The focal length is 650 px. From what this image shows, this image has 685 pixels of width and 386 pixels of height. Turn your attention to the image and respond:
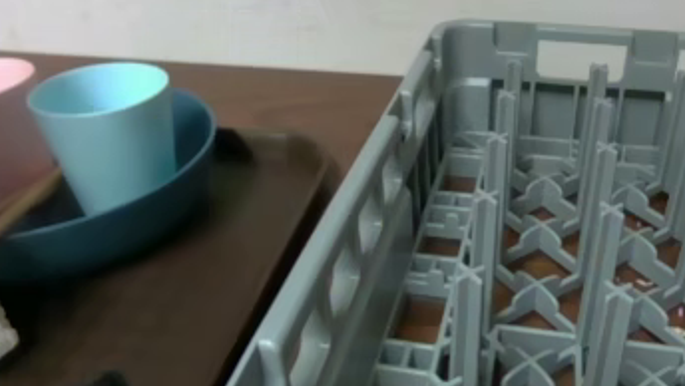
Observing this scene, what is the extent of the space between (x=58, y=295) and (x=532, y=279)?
25.8cm

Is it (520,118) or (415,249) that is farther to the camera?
(520,118)

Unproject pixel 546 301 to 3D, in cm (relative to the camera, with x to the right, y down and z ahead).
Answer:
(10.4, 5.6, 31.9)

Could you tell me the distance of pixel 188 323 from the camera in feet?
1.149

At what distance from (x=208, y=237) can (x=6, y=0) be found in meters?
0.439

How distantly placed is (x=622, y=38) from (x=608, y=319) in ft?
0.902

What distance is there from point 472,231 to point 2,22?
0.608 meters

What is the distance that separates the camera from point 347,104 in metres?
0.568

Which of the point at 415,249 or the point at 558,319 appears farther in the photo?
the point at 415,249

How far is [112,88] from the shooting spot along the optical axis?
0.418m

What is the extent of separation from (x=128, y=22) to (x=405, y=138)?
1.385 ft

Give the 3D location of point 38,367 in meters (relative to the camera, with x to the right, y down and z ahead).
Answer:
(-0.143, 0.083, 0.333)

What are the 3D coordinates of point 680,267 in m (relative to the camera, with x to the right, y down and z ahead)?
(0.181, 0.040, 0.325)

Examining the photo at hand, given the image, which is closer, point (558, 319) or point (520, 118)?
point (558, 319)

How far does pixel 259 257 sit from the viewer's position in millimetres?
391

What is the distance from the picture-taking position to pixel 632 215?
39.5cm

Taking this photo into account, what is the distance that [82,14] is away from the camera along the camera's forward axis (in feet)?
2.235

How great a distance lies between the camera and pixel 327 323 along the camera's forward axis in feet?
0.787

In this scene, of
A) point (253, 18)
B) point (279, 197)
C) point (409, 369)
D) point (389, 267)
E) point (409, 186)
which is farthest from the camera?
point (253, 18)

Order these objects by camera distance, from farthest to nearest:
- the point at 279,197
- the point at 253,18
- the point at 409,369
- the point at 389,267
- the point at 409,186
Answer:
the point at 253,18
the point at 279,197
the point at 409,186
the point at 389,267
the point at 409,369

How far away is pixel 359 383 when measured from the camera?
27.1 cm

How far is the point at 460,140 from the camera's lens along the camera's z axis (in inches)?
18.40

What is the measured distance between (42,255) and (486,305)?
0.770ft
